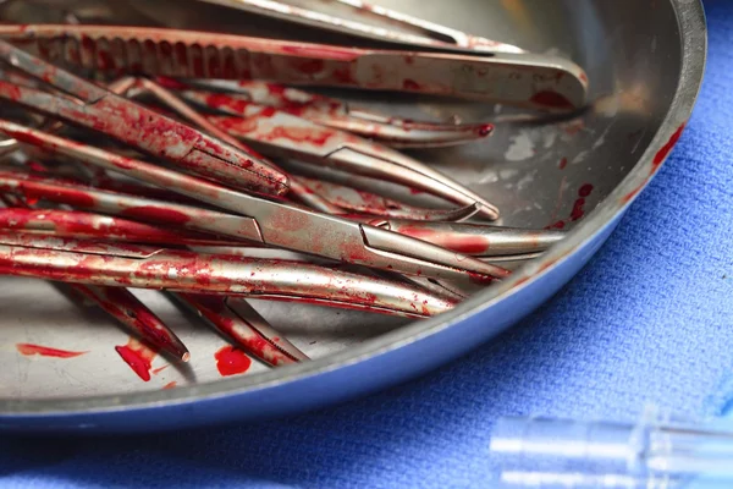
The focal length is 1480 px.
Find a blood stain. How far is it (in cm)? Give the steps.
Location: (45, 351)
Opposite edges: (16, 347), (88, 352)
Size in the image = √((88 − 16)² + (352 − 347)²) = 72 px
Actual size ≈ 1.3 cm
Distance from the camera = focal length × actual size / size in the image = 1480 × 1.3 / 72 = 26.7 cm
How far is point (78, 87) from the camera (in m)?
0.269
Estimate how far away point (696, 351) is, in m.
0.243
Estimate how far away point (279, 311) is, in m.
0.264
